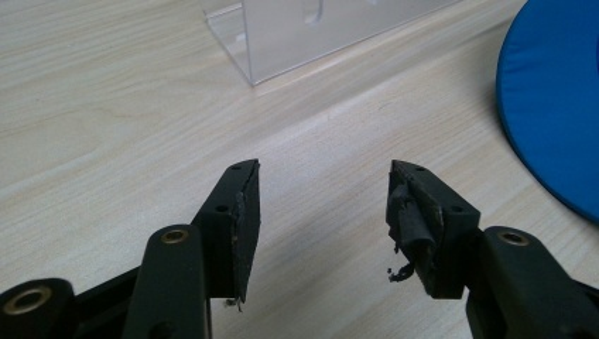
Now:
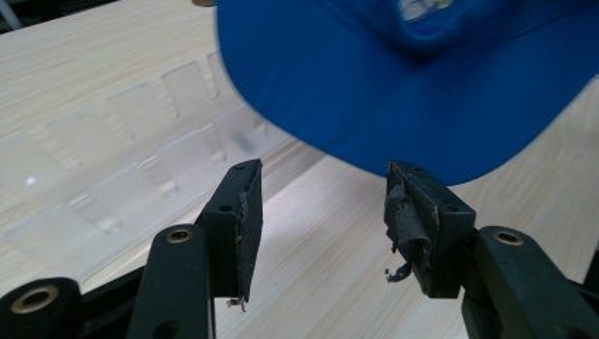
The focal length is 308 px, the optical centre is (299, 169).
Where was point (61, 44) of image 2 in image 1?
out of view
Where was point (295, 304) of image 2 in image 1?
[502, 156]
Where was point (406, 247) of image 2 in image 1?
on the gripper
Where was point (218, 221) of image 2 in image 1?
on the gripper
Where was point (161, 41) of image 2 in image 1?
out of view
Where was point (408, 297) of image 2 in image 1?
out of view
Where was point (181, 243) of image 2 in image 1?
on the gripper
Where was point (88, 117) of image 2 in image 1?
out of view
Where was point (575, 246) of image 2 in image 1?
out of view
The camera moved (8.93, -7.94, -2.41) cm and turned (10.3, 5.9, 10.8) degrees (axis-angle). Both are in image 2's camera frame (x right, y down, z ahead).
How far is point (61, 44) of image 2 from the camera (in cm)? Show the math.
Same point in image 1: out of view, so can't triangulate
Depth: about 36.1 cm
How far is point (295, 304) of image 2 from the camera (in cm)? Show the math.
Same point in image 1: (502, 156)
Lens distortion: small
Without the rotation = (502, 156) rotated by (-10.3, -5.9, -10.8) degrees = (459, 178)
Parallax in x = 459 - 295 = 164 px
Pixels from centre = 459 - 299 = 160 px
Depth = (focal length * move right - pixels from centre * move ahead) / parallax = (308 * 8.93 - 160 * (-2.41)) / 164 = (2750.44 - (-385.6)) / 164 = 3136.04 / 164 = 19.1 cm
